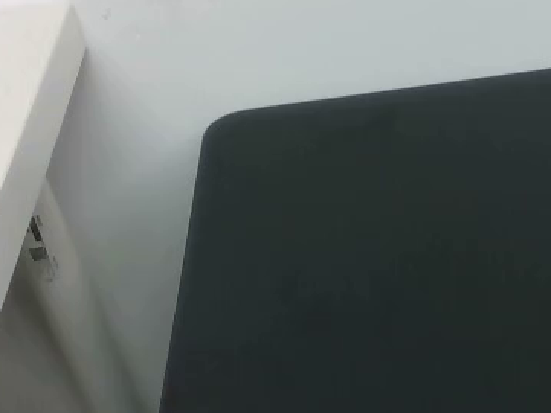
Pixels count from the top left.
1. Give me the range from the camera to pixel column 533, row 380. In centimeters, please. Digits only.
43.0
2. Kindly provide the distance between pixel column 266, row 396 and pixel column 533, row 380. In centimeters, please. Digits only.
12.9
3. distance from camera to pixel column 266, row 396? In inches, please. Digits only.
17.6
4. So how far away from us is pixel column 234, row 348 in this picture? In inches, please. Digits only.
18.8
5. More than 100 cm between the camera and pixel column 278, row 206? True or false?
false
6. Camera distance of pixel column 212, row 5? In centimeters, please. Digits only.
61.6
